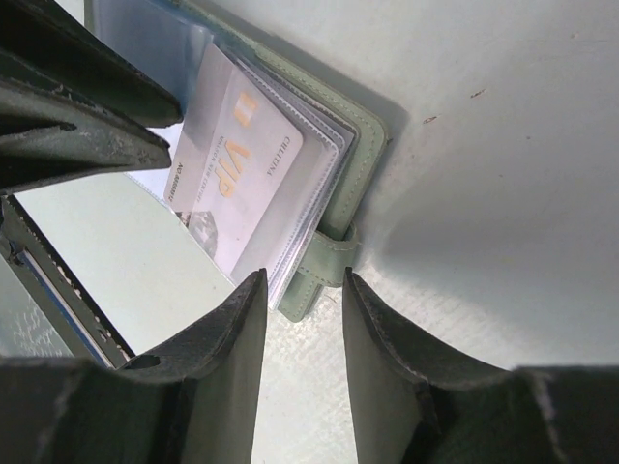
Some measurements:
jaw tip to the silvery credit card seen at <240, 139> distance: 5.7 cm
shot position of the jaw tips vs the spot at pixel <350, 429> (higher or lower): higher
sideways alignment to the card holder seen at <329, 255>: right 0.9 cm
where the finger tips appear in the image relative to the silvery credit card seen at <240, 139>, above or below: below
